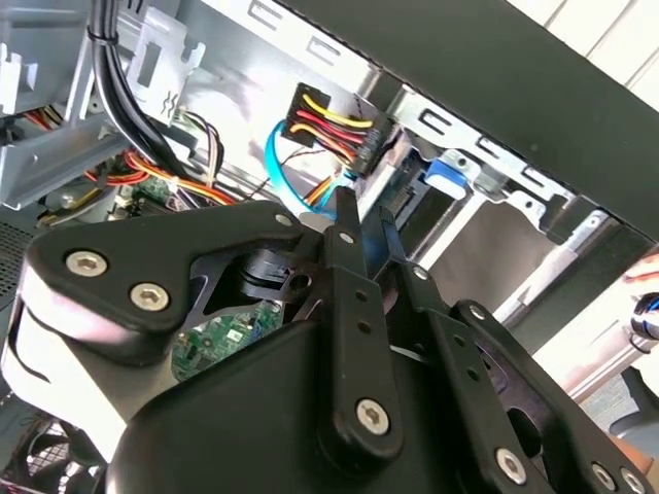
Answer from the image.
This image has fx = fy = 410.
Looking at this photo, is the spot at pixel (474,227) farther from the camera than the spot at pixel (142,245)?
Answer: yes
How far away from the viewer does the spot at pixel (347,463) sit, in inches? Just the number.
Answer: 2.4
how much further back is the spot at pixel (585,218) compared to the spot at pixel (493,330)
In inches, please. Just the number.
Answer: 1.9
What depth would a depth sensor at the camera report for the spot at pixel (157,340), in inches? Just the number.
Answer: 2.7
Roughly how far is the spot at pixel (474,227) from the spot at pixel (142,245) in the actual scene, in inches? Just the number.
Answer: 10.0
